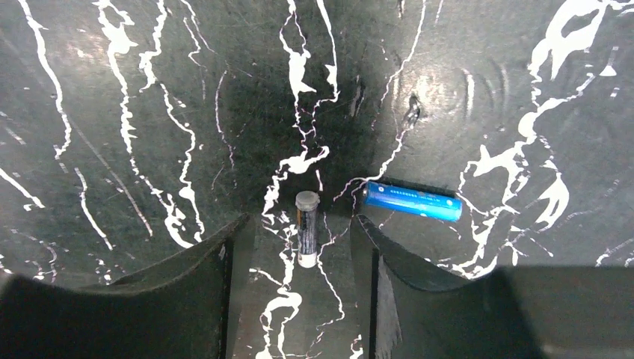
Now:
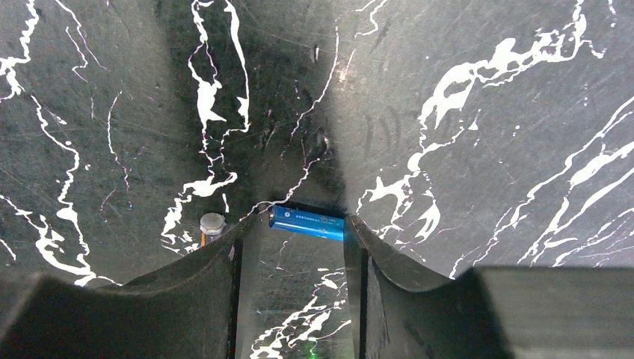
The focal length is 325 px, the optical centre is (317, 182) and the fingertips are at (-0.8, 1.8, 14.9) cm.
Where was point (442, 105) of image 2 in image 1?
[559, 47]
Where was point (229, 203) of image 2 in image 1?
[322, 180]
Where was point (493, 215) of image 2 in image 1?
out of view
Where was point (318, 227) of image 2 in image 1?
[417, 206]
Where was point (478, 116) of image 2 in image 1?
[613, 56]
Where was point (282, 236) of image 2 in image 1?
[378, 218]
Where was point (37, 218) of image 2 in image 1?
[165, 196]
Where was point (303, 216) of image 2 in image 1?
[399, 192]
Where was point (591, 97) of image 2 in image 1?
out of view
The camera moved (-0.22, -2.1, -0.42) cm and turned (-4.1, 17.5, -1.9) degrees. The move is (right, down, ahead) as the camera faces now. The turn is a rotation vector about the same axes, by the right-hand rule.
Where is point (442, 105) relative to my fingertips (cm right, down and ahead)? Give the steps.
In image 1: (559, 47)
Lens distortion: small
With the camera's turn undone = (559, 47) rotated by (4.1, -17.5, 1.9) degrees = (438, 48)
Parallax in y = 48 - 105 = -57 px
Pixels from centre = 48 - 182 = -134 px
Depth = (focal length · move down - pixels from centre · move ahead) / parallax = (325 · (-2.1) - (-134) · (-0.42)) / (-57) = (-682.5 - 56.28) / (-57) = -738.78 / (-57) = 13.0 cm
Right of the camera = (x - centre x) · depth / focal length = (442 - 317) · 13.0 / 325 = 5.0 cm
Down from the camera = (y - centre y) · depth / focal length = (105 - 182) · 13.0 / 325 = -3.1 cm
Offset = (right, down, depth) - fingertips = (5.0, -3.1, 13.0) - (-0.8, 1.8, 14.9) = (5.8, -4.9, -1.9) cm
Would closing now pinch that exact spot? no
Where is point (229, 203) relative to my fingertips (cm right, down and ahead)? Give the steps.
In image 1: (322, 180)
Lens distortion: small
With the camera's turn undone = (322, 180) rotated by (4.1, -17.5, 1.9) degrees = (220, 154)
Parallax in y = 154 - 203 = -49 px
Pixels from centre = 154 - 182 = -28 px
Depth = (focal length · move down - pixels from centre · move ahead) / parallax = (325 · (-2.1) - (-28) · (-0.42)) / (-49) = (-682.5 - 11.76) / (-49) = -694.26 / (-49) = 14.2 cm
Right of the camera = (x - centre x) · depth / focal length = (229 - 317) · 14.2 / 325 = -3.8 cm
Down from the camera = (y - centre y) · depth / focal length = (203 - 182) · 14.2 / 325 = 0.9 cm
Offset = (right, down, depth) - fingertips = (-3.8, 0.9, 14.2) - (-0.8, 1.8, 14.9) = (-3.0, -0.9, -0.7) cm
Would closing now pinch that exact spot? maybe
